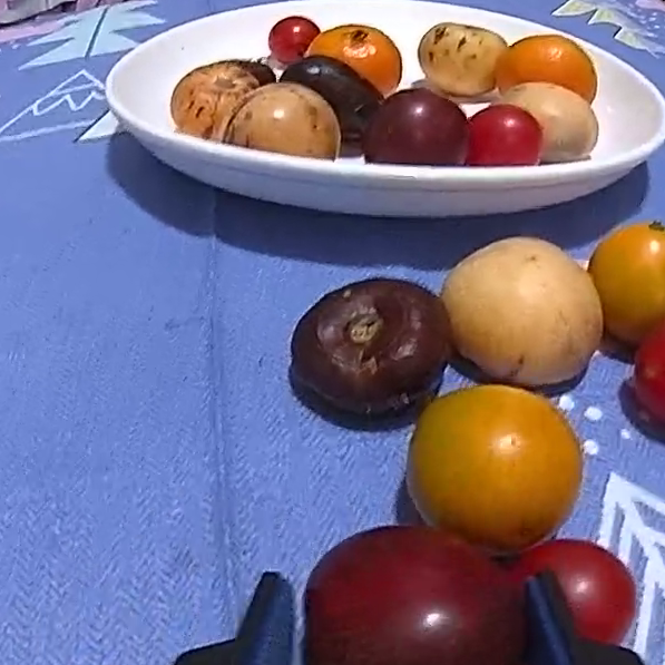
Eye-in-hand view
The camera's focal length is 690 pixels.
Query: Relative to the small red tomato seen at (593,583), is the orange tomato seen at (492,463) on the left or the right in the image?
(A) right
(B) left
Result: B
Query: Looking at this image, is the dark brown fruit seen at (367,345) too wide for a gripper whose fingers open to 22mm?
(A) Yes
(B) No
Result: A
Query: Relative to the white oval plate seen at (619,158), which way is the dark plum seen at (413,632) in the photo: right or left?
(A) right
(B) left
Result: B
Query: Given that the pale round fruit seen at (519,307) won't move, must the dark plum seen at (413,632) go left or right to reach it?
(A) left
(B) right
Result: B
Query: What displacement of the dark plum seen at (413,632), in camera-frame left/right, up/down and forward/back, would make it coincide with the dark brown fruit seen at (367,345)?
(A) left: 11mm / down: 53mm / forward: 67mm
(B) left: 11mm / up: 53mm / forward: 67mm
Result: B
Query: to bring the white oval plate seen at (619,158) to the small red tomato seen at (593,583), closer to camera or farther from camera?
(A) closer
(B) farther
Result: A
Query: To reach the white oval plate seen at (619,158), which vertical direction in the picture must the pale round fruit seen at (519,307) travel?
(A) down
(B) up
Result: B
